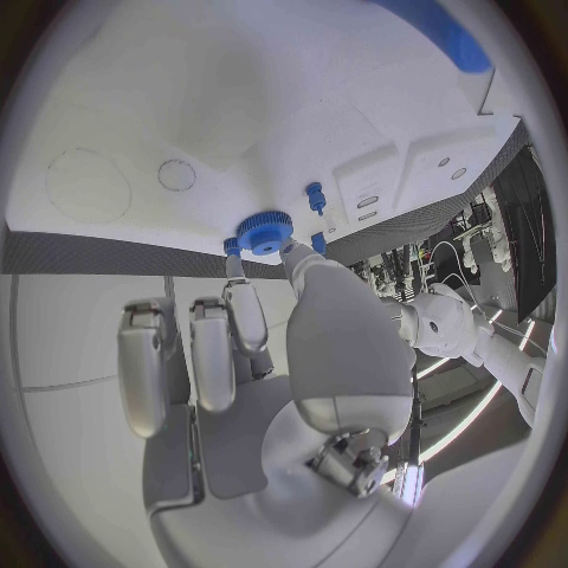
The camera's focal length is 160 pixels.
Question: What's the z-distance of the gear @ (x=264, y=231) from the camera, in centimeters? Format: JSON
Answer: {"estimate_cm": 15.4}

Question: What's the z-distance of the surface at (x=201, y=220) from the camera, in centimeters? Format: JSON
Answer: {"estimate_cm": 12.9}

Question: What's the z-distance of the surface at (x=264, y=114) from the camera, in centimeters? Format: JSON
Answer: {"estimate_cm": 6.1}

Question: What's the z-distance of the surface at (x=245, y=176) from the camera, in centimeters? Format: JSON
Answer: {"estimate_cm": 9.8}

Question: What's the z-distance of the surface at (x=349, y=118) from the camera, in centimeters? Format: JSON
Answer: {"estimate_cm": 6.6}

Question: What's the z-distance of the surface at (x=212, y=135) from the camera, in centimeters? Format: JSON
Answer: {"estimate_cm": 6.4}

